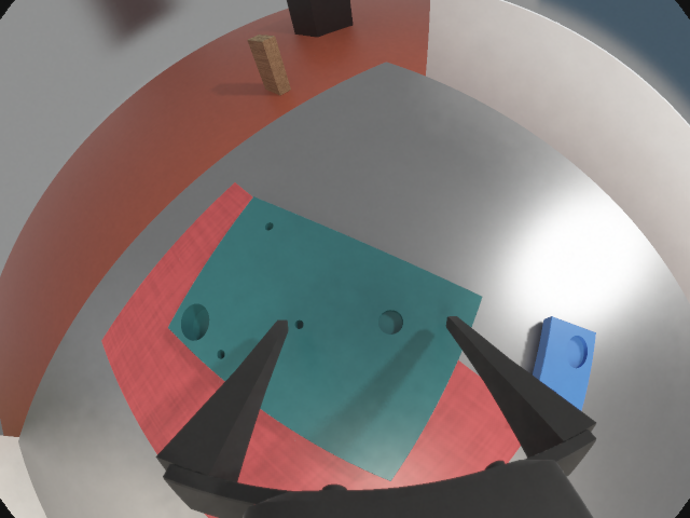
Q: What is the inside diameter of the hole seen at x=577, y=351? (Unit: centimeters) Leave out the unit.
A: 2.7
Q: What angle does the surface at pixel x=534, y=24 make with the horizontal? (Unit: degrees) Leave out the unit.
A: 90
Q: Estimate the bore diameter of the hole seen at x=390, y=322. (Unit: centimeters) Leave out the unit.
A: 1.7
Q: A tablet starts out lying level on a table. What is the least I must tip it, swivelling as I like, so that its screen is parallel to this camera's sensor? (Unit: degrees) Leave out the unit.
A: 25
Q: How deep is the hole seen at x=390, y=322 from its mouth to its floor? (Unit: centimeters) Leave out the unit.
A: 0.5
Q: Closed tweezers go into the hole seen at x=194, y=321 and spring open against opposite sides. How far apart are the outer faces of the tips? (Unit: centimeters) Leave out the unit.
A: 3.1
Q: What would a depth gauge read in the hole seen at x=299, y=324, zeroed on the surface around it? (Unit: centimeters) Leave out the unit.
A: 0.6
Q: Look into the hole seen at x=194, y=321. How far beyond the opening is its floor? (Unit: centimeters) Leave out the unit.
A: 1.7
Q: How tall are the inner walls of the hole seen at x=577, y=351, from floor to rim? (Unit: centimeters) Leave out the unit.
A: 0.5
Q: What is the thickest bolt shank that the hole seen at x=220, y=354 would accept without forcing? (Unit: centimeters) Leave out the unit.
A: 0.7
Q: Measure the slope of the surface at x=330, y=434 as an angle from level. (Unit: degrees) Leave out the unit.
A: 0
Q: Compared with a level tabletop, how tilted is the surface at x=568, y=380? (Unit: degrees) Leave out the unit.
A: 0
